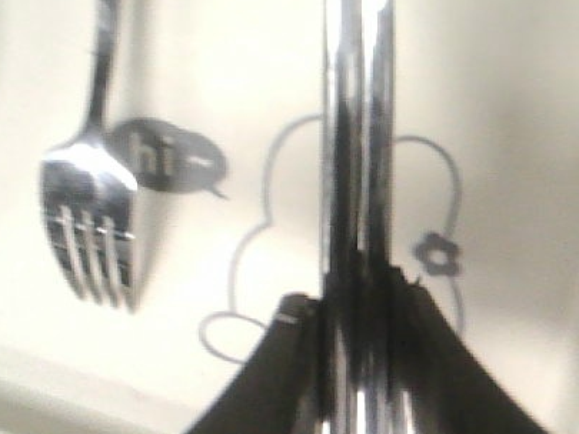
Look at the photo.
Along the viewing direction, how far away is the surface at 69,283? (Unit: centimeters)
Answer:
About 19.8 cm.
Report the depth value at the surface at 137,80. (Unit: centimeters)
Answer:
Estimated at 17.8 cm.
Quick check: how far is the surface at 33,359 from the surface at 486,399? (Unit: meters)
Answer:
Roughly 0.160 m.
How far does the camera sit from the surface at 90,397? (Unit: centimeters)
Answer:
It's roughly 20.8 cm from the lens.
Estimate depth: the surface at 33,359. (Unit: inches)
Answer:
Looks like 8.3 in.
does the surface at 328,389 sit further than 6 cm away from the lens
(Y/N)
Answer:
Y
